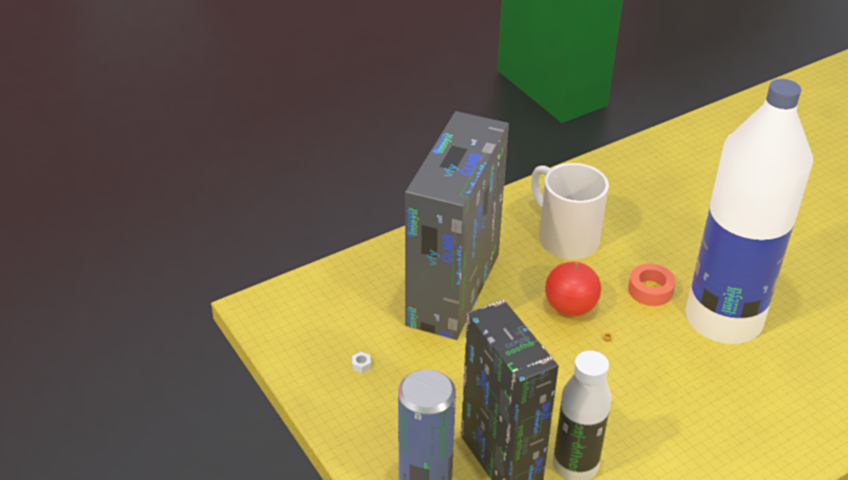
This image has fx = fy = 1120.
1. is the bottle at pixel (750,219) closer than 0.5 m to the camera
Nope
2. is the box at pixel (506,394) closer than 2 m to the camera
Yep
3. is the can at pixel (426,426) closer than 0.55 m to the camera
Nope
